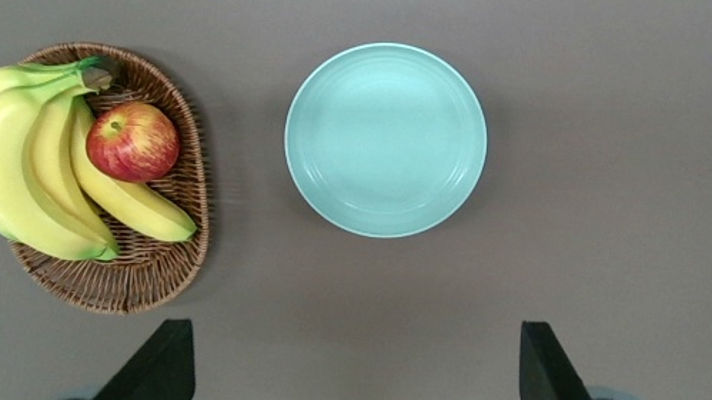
Operator: Is the mint-green plate nearer the camera than the red apple, or is it the reverse?
Robot: Measured from the camera, the closer of the mint-green plate and the red apple is the red apple.
Operator: Let's figure out how wide the red apple is. Use centimetres. Round it.
Robot: Width-wise, the red apple comes in at 8 centimetres.
Operator: Let me know whether the mint-green plate exceeds 47 centimetres in width.
Robot: no
